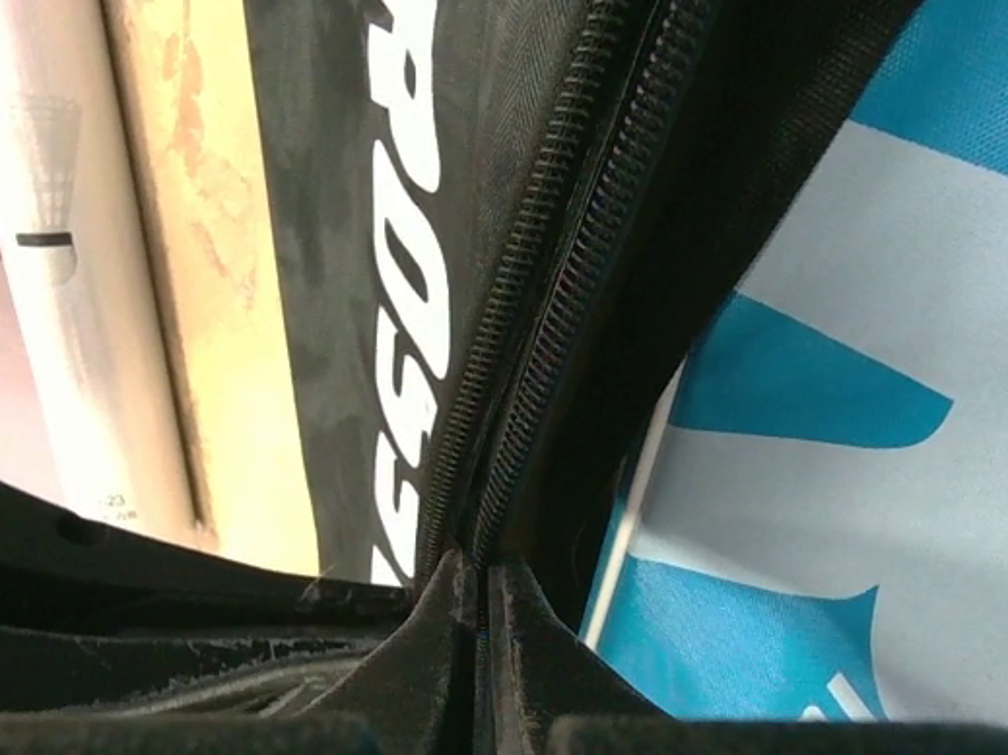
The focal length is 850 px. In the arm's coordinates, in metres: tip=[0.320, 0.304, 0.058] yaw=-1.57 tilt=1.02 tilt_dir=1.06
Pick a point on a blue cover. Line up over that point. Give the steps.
Blue cover: at (960, 515)
Spot straight below the gripper: (576, 531)
Offset right in the image ≈ 0.060 m
Offset up in the image ≈ 0.026 m
Image right, in the arm's axes = (cos(yaw), sin(yaw)) = (cos(-1.57), sin(-1.57)) = (0.001, -1.000)
Image up, in the arm's axes = (-sin(yaw), cos(yaw)) = (1.000, 0.001)
Move = offset right * image right + offset up * image up = 0.060 * (0.001, -1.000) + 0.026 * (1.000, 0.001) = (0.026, -0.060) m
New position = tip + move = (0.320, 0.304) + (0.026, -0.060) = (0.346, 0.244) m
Distance to move = sqrt(0.026^2 + (-0.060)^2) = 0.065 m
Lined up before the move (within 0.02 m)? 0.065 >= 0.02, so no
